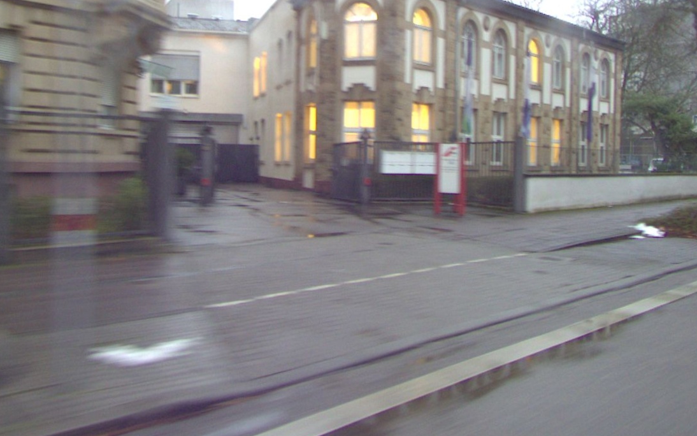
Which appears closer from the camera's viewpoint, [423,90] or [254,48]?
[423,90]

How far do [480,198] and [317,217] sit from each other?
6.70 meters

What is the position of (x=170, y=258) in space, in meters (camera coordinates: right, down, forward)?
(-2.53, 0.56, 8.85)

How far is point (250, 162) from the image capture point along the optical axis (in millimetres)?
34847

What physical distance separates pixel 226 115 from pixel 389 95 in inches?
679

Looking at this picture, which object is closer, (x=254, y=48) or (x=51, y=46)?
(x=51, y=46)

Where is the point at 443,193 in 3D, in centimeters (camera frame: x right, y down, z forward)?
(285, -76, 1996)

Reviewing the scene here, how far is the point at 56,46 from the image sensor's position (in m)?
13.4

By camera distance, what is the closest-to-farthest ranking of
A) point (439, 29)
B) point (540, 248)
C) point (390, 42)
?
point (540, 248) < point (390, 42) < point (439, 29)

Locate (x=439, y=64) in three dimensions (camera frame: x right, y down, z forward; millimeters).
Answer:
(3467, -5705, 24491)

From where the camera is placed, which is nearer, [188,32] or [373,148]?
[373,148]

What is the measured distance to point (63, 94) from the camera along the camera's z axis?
13.6 meters

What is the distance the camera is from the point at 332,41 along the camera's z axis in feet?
75.0

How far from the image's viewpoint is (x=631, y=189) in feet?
73.5

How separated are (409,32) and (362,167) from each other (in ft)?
22.2

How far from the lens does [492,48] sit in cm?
2715

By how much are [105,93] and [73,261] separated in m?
8.41

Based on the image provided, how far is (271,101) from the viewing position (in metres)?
31.8

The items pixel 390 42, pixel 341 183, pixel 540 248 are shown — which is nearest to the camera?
pixel 540 248

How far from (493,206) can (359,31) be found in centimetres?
859

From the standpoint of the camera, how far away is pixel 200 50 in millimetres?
36820

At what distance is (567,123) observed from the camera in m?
32.7

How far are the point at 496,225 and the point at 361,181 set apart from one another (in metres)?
5.72
